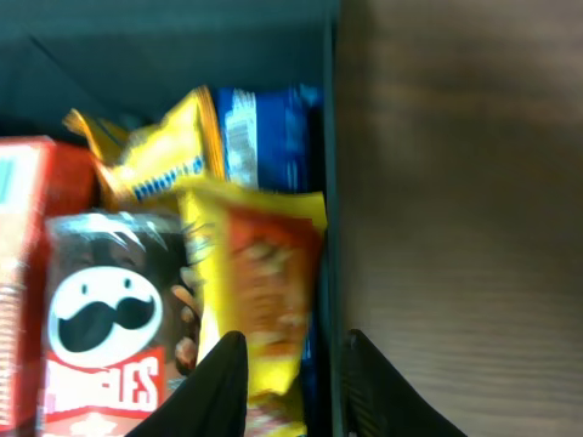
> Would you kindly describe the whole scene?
A dark bin on the left holds several packaged items, including yellow and blue packets, a red and white box, and a pack showing a white face with a black moustache. To the right of the bin is a blurry brown surface. Two dark gripper fingers reach in from the bottom edge.
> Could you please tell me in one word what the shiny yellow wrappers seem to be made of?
Plastic
> Given pixel (479, 40) and the yellow snack packet at (256, 267), return the one closer to the camera.
the yellow snack packet at (256, 267)
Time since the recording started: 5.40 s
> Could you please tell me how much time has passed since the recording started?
5.40 s
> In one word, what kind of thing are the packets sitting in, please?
Bin
